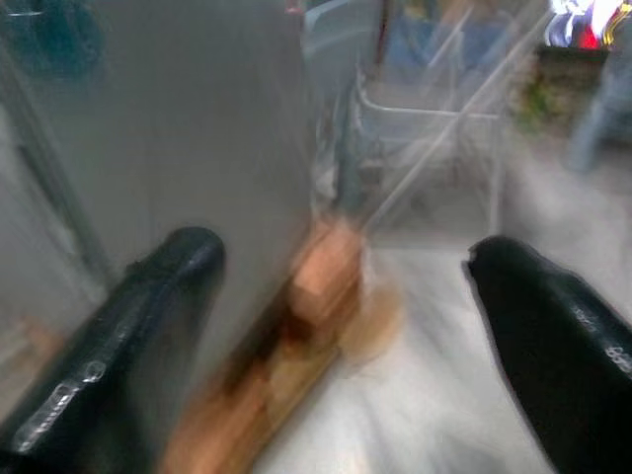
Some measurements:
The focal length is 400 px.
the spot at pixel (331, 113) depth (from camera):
95.2 cm
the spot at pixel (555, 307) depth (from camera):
7.2 cm
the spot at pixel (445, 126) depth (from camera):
91.4 cm
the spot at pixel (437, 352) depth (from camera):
87.0 cm
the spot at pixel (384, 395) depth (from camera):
80.4 cm
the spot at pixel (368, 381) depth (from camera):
82.6 cm
